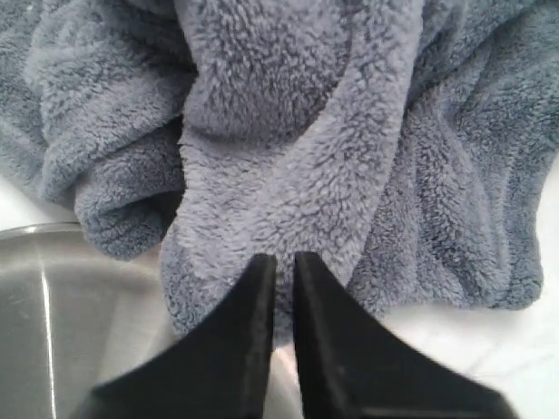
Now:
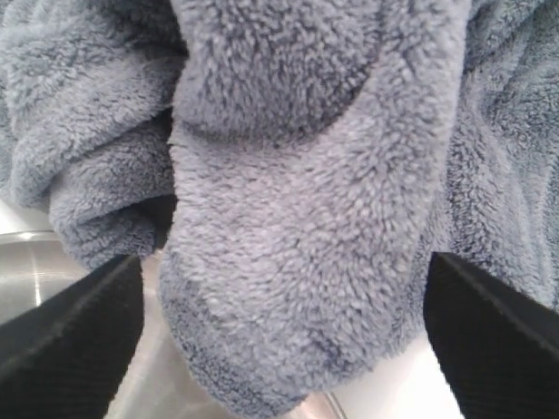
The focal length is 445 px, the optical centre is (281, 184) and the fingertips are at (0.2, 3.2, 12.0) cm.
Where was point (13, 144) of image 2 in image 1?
[38, 147]
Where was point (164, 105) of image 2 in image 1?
[174, 115]
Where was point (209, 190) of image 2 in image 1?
[207, 175]
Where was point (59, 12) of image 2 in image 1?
[84, 36]
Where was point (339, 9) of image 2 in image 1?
[316, 39]
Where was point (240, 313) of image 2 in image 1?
[218, 275]
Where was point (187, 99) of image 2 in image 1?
[195, 108]
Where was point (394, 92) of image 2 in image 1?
[351, 96]
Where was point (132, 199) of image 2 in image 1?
[145, 193]
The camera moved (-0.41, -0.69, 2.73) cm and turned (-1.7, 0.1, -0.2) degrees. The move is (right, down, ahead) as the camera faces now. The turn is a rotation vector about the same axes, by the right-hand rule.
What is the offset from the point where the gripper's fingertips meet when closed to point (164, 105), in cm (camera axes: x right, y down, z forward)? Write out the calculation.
Same point in image 1: (174, 115)
Lens distortion: small
Without the rotation = (174, 115) rotated by (1.7, -0.1, 0.2) degrees = (173, 101)
Disparity in x = 173 - 164 = 9 px, too small to triangulate
Depth by eye ≈ 14.4 cm
Right of the camera = (x - centre x) * depth / focal length = (164 - 281) * 14.4 / 445 = -3.8 cm
Down from the camera = (y - centre y) * depth / focal length = (105 - 184) * 14.4 / 445 = -2.6 cm
Offset = (right, down, depth) - fingertips = (-3.8, -2.6, 14.4) - (0.2, 3.2, 12.0) = (-4.0, -5.8, 2.4) cm
Between the fingers? no
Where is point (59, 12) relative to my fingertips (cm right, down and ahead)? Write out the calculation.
Same point in image 1: (84, 36)
Lens distortion: small
Without the rotation = (84, 36) rotated by (1.7, -0.1, 0.2) degrees = (82, 20)
Disparity in x = 82 - 59 = 23 px
Pixels from centre = 82 - 281 = -199 px
Depth = (focal length * move right - pixels from centre * move ahead) / disparity = (445 * (-0.41) - (-199) * 2.73) / 23 = (-182.45 - (-543.27)) / 23 = 360.82 / 23 = 15.7 cm
Right of the camera = (x - centre x) * depth / focal length = (59 - 281) * 15.7 / 445 = -7.8 cm
Down from the camera = (y - centre y) * depth / focal length = (12 - 184) * 15.7 / 445 = -6.1 cm
Offset = (right, down, depth) - fingertips = (-7.8, -6.1, 15.7) - (0.2, 3.2, 12.0) = (-8.0, -9.3, 3.7) cm
Between the fingers? no
